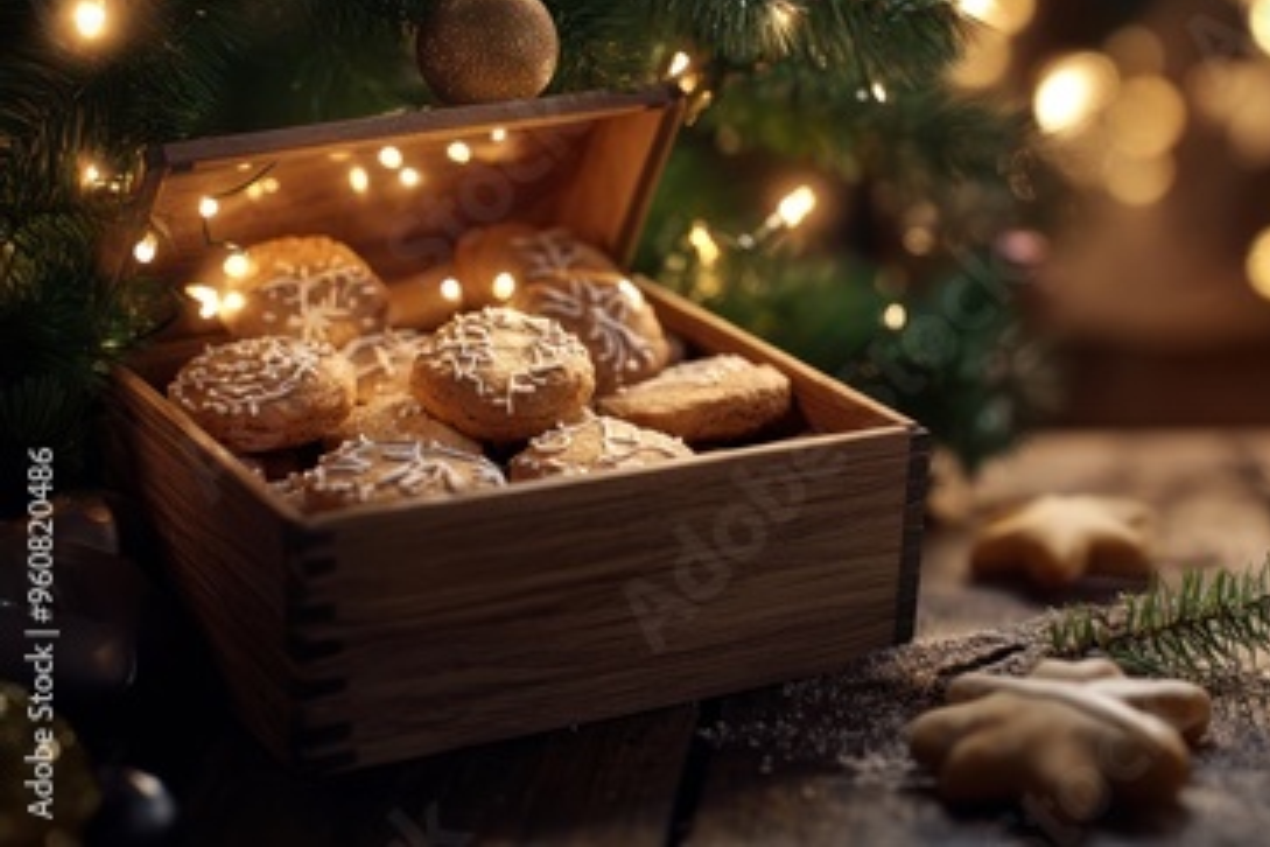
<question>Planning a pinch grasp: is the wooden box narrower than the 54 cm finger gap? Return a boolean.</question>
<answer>True</answer>
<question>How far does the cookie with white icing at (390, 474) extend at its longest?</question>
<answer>6.5 cm.</answer>
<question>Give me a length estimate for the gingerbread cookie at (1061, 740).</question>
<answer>8.5 cm.</answer>
